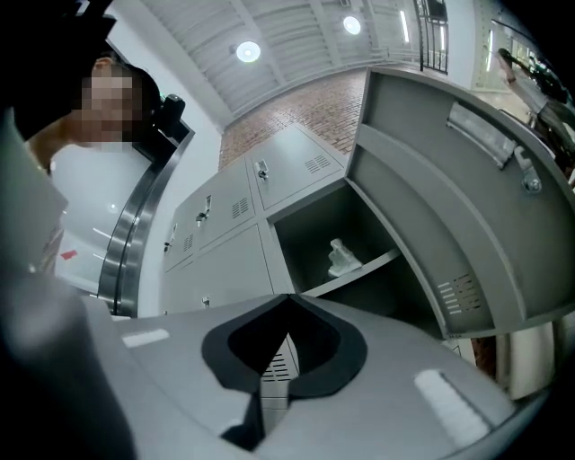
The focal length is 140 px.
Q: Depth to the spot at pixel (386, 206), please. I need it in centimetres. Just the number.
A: 22.8
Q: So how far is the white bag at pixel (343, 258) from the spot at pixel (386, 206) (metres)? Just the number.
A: 0.145
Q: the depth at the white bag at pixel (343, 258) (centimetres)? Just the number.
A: 29.4
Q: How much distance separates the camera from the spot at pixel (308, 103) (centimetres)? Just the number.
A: 154.9
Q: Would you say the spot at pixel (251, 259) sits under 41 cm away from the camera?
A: Yes
